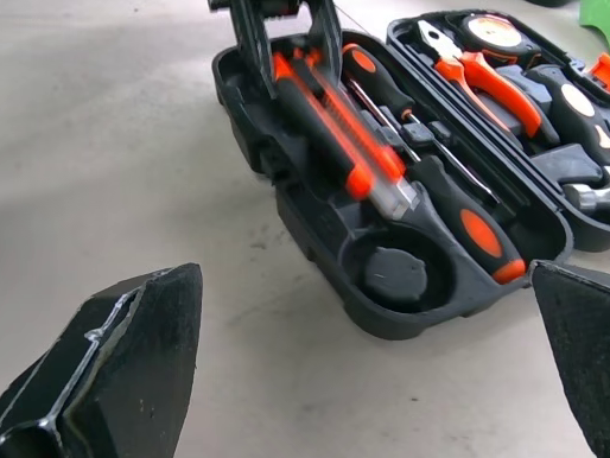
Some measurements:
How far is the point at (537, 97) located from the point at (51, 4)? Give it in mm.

404mm

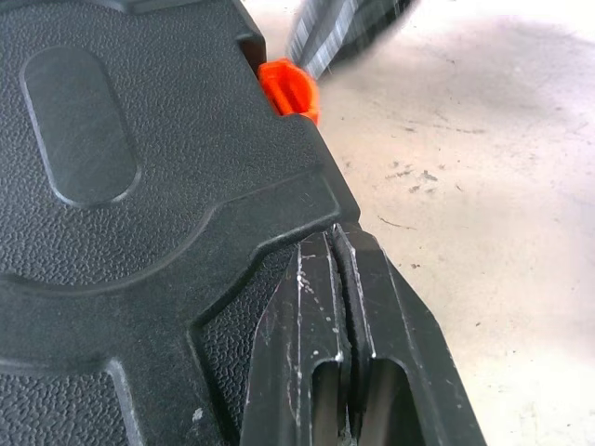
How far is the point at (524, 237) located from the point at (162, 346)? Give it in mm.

167mm

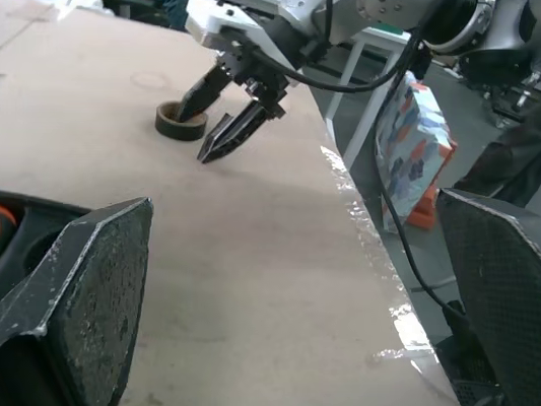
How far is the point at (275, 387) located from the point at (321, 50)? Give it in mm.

266mm

